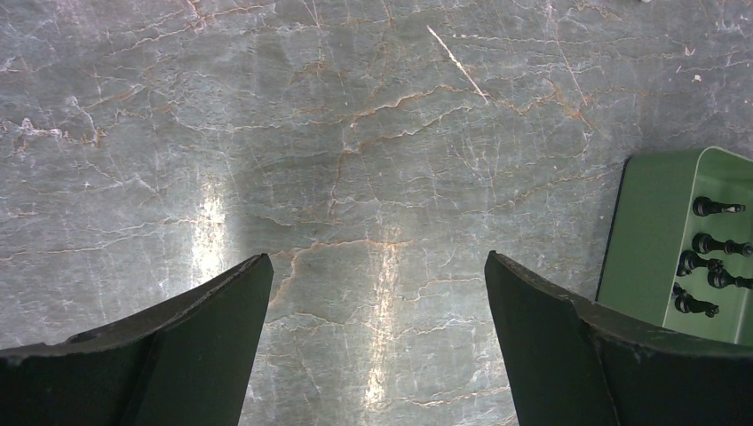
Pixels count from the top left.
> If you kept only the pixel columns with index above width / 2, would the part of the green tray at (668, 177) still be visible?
yes
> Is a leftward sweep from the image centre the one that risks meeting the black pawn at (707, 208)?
no
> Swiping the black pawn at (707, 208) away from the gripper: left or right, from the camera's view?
right
